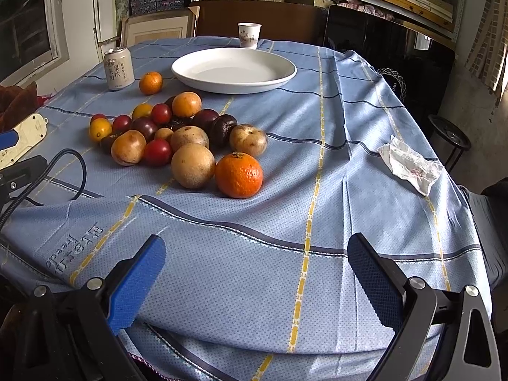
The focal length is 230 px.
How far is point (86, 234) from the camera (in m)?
0.147
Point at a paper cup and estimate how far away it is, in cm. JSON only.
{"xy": [249, 32], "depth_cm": 59.5}
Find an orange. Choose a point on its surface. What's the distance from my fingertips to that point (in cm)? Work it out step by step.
Where the fingertips would meet: pixel (259, 234), depth ≈ 12.9 cm
Orange: pixel (238, 172), depth ≈ 20.3 cm
Ahead = object depth − fingertip depth = 20.3 − 12.9 = 7.4 cm
Right of the fingertips ≈ -1.8 cm
Down from the fingertips ≈ -3.6 cm
Total distance = √(ahead² + right² + down²) = √(7.4² + (-1.8)² + (-3.6)²) = 8.4 cm
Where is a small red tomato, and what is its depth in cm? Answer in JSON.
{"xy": [157, 153], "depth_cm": 23.0}
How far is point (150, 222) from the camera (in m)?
0.173
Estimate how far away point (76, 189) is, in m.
0.189
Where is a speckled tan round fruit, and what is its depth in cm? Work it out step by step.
Pixel: (194, 162)
Edge pixels: (176, 180), (210, 151)
Apparent size = √((210 − 176)² + (180 − 151)²) = 45 px
Actual size ≈ 4.3 cm
Distance from the camera = focal length × actual size / apparent size = 230 × 4.3 / 45 = 22.0 cm
